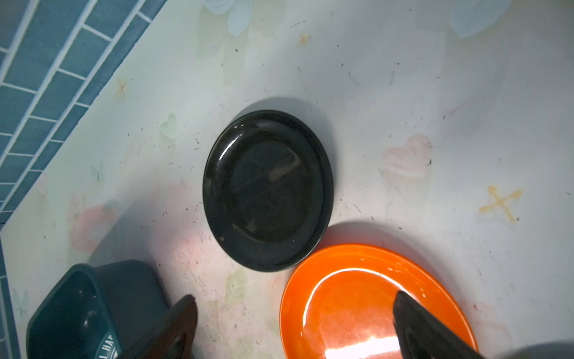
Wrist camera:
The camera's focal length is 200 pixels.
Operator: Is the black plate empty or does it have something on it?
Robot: The black plate is empty.
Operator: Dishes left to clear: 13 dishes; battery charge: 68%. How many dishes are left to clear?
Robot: 13 dishes
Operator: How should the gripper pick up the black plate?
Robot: Grip it gently by the rim
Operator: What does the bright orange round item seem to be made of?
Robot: Shiny plastic, by the look of it
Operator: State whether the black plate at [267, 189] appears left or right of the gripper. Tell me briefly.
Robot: I'd say left.
